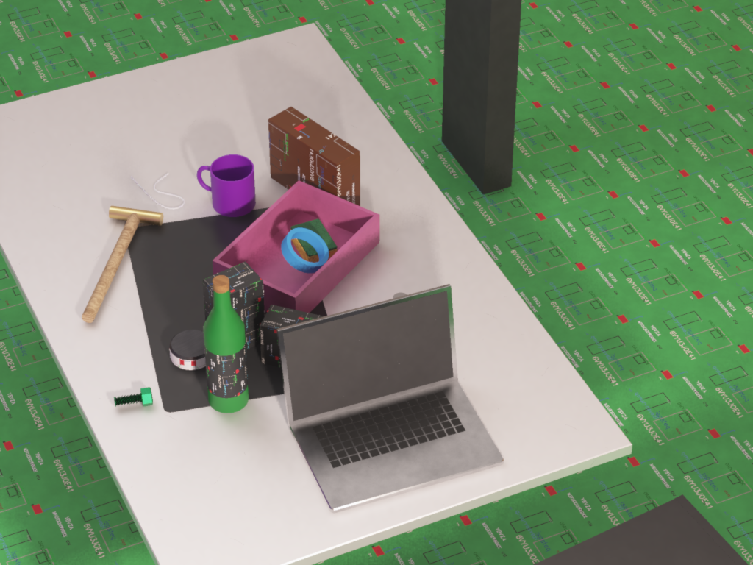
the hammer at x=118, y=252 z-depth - 4.30 m
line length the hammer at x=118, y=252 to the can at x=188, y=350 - 0.34 m
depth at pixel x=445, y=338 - 3.99 m
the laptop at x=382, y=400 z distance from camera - 4.00 m
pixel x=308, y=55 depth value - 4.85 m
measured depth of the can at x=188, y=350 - 4.07 m
